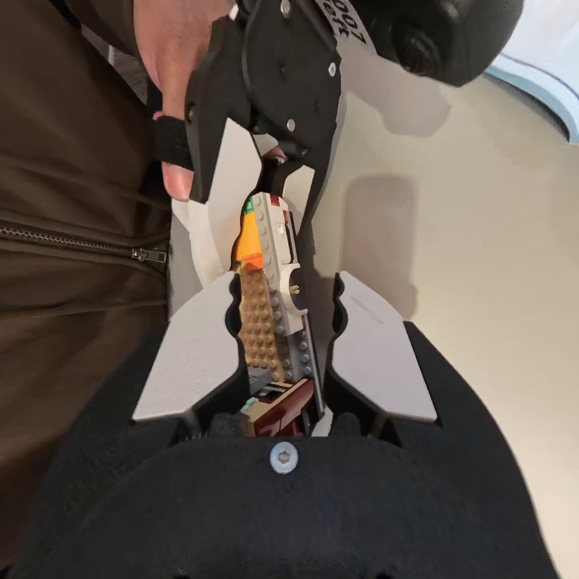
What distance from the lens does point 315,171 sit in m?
0.17

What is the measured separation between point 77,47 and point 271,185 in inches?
7.66

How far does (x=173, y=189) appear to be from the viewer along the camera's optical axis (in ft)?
0.43

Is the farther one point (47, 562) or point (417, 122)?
point (417, 122)

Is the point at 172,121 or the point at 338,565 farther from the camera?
the point at 172,121

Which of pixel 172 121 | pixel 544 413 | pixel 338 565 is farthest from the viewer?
pixel 544 413

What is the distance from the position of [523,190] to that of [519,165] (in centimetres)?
1.6

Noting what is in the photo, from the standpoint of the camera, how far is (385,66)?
175 millimetres

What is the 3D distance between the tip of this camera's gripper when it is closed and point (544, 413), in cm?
18.0

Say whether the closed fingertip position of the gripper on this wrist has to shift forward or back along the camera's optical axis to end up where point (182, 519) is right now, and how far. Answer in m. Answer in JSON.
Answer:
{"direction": "back", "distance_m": 0.103}

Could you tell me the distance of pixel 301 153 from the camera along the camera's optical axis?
6.05 inches

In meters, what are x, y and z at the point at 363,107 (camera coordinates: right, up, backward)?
(0.055, 0.136, -0.181)

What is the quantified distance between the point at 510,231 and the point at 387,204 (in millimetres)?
76

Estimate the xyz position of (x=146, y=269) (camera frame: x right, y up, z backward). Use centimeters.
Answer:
(-13.8, 2.0, -23.4)

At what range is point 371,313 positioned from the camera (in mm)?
95

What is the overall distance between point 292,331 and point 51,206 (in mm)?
184

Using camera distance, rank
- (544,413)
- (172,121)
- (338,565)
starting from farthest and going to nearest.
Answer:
(544,413), (172,121), (338,565)

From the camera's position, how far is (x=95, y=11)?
0.560 feet

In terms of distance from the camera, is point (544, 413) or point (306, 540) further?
point (544, 413)

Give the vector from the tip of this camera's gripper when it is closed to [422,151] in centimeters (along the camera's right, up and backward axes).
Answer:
(9.3, 8.7, -2.4)

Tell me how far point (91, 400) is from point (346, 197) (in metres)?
0.19

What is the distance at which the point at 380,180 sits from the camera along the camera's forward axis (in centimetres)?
17.9

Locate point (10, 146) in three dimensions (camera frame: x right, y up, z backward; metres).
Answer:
(-0.168, 0.086, -0.146)

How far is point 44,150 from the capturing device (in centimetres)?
16.0

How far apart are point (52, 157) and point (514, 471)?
268 mm

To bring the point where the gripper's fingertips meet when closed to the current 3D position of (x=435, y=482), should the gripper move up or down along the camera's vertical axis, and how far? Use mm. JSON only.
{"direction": "down", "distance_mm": 45}

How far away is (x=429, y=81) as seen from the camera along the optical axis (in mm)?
165
